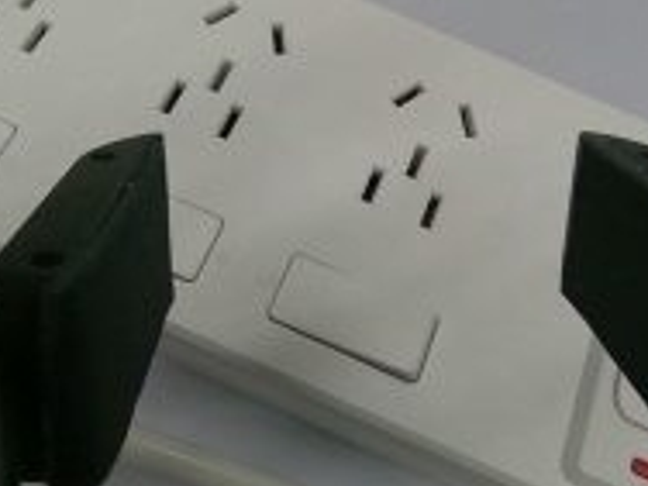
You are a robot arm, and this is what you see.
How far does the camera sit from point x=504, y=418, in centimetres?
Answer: Its depth is about 13.6 centimetres.
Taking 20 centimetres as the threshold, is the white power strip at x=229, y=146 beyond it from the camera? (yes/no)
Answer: no
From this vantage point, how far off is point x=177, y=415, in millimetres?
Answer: Approximately 152 millimetres.
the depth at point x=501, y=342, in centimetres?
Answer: Estimated at 14.0 centimetres.
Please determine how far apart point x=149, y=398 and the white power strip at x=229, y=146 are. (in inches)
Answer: My estimate is 2.1 inches.
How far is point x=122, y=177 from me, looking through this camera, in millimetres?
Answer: Maybe 89 millimetres.
